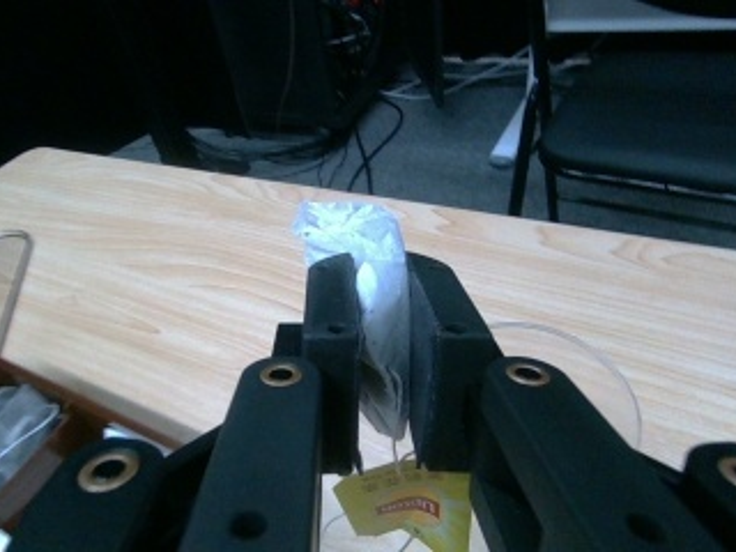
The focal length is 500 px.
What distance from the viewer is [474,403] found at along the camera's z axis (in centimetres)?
8.0

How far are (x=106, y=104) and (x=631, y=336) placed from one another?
57.71 inches

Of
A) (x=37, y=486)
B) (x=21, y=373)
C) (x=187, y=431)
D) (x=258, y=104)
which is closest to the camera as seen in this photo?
(x=37, y=486)

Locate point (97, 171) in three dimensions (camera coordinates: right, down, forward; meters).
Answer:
(-0.305, -0.118, 0.537)

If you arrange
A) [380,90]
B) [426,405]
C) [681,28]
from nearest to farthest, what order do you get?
[426,405]
[681,28]
[380,90]

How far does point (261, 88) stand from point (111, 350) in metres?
1.315

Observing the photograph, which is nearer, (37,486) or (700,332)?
(37,486)

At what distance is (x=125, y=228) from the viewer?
0.446m

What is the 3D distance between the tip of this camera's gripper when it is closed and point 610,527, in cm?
6.9

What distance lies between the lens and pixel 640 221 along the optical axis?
112.5 cm

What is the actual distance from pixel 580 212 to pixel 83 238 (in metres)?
1.070

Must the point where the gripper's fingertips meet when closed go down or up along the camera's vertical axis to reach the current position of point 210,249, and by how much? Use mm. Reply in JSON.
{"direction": "up", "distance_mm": 30}

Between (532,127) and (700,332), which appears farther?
(532,127)

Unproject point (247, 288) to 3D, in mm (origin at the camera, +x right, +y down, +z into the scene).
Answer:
(-90, 9, 365)

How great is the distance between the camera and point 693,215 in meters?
1.130

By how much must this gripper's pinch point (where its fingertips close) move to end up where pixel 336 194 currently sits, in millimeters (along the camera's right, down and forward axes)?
(-27, -80, 327)

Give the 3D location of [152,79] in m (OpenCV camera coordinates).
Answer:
(-0.615, -0.562, 1.374)

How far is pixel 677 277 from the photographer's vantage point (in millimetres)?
323

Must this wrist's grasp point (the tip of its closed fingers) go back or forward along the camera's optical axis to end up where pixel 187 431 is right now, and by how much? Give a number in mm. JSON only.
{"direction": "forward", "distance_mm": 172}

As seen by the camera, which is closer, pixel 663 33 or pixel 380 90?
pixel 663 33

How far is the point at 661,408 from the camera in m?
0.262

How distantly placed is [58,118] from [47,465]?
1.251 meters

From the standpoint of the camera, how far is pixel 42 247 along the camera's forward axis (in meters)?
0.445

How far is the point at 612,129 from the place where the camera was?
746mm

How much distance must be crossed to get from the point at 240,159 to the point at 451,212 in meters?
1.369

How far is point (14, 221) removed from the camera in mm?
485

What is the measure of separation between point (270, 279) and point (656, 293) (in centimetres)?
25.2
